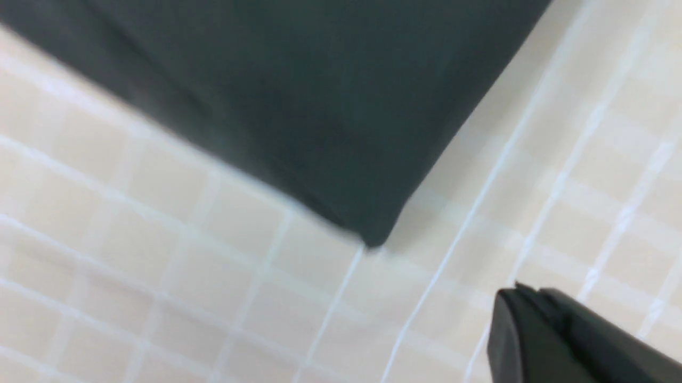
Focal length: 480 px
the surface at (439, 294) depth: 29.5 cm
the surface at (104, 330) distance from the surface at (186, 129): 13.0 cm
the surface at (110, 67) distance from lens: 26.3 cm
